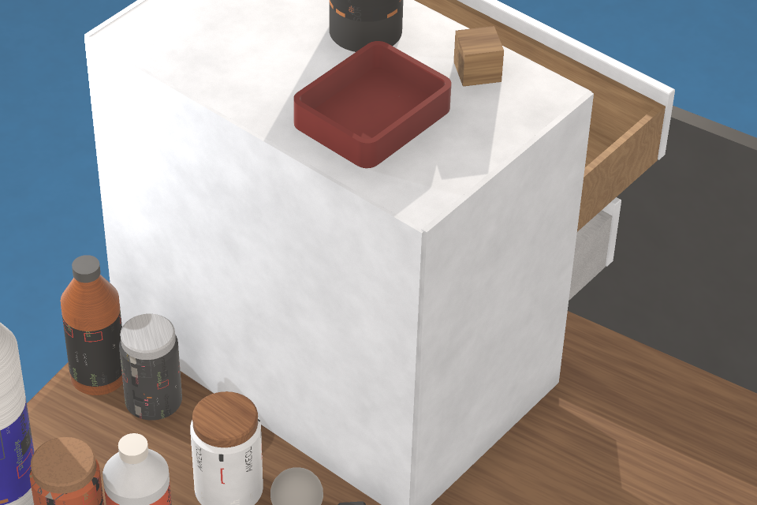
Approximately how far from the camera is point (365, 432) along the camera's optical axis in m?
2.113

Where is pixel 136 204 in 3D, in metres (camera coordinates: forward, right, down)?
(2.170, -0.262, -0.052)

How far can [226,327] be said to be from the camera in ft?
7.171

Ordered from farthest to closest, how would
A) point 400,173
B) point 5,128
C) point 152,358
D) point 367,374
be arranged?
1. point 5,128
2. point 152,358
3. point 367,374
4. point 400,173

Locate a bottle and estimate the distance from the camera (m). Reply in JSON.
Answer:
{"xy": [92, 329], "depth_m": 2.204}

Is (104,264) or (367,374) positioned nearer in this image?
(367,374)

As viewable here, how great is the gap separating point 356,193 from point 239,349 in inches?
14.35

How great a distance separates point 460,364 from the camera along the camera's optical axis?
6.764 feet

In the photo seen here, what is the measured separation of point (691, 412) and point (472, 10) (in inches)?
20.69

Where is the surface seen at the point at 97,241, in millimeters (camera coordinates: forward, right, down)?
(3808, -535, -20)

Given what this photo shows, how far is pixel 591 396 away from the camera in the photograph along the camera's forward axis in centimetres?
229.2

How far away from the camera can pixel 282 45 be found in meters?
2.054

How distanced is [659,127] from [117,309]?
633 millimetres

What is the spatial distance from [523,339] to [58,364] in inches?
62.92

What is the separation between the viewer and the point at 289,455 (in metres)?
2.220

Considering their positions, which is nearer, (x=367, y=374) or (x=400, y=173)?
(x=400, y=173)

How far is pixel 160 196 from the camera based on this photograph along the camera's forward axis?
6.983 ft

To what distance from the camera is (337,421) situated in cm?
213.8
